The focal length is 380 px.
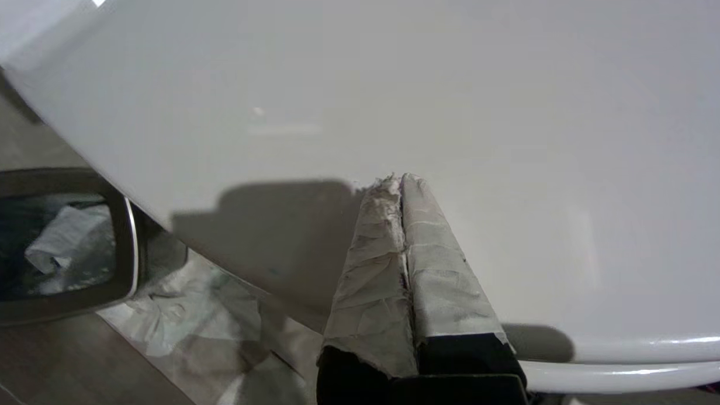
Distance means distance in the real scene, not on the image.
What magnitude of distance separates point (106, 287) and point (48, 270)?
17.2cm

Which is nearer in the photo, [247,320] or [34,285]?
[34,285]

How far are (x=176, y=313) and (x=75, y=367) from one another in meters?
0.193

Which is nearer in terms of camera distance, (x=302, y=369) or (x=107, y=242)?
(x=107, y=242)

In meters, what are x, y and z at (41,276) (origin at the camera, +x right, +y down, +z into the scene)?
(-0.471, 0.110, 0.551)

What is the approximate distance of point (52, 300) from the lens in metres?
0.462

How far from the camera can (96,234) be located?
581 mm

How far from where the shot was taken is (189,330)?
76.4 cm

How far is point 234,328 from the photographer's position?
2.596 feet

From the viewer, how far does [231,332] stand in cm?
79.1

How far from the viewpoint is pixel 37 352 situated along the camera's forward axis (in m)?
0.544

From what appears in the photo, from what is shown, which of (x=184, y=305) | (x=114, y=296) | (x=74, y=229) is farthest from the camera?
(x=184, y=305)

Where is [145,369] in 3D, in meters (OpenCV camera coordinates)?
(-0.421, 0.328, 0.730)

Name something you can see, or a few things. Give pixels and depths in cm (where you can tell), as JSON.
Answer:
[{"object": "lid", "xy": [453, 113]}, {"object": "chrome-rimmed black bin", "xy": [127, 247], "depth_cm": 48.0}]

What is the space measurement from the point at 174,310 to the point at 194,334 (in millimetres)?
67

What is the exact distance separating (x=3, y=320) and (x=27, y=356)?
0.112 meters

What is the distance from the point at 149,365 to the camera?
0.744m

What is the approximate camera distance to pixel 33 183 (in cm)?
46.5
